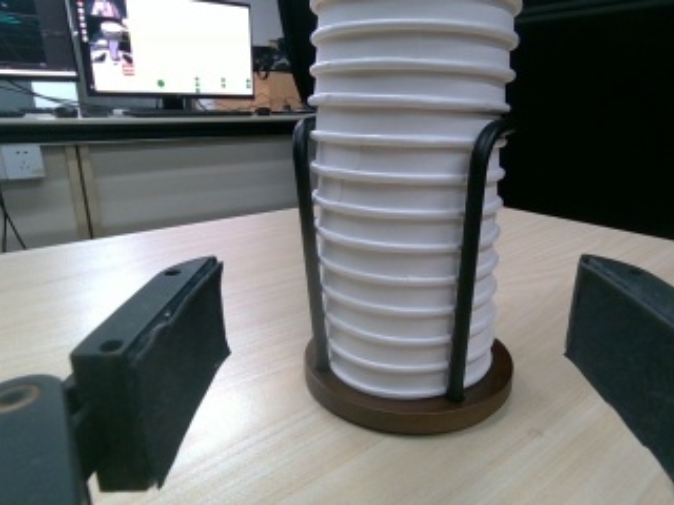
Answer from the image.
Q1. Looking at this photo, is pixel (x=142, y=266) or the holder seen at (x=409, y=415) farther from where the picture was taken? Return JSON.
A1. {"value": "pixel (x=142, y=266)"}

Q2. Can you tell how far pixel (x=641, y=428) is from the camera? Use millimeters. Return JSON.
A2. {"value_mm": 77}

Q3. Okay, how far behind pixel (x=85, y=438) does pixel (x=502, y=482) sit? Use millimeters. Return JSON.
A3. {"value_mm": 105}

